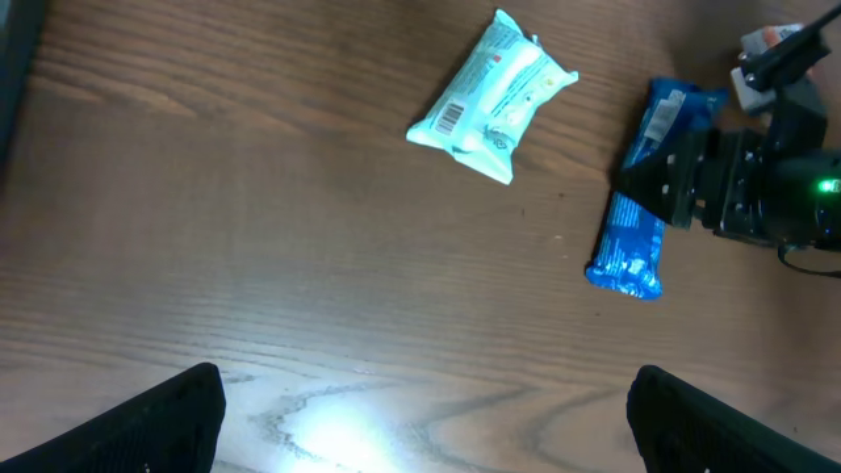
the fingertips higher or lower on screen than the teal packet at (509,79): Lower
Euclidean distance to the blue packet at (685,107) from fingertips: 36.4 cm
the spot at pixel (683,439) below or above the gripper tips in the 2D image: Below
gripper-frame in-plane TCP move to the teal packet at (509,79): Right: 6.3 cm, up: 3.9 cm
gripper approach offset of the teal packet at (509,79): 26.5 cm
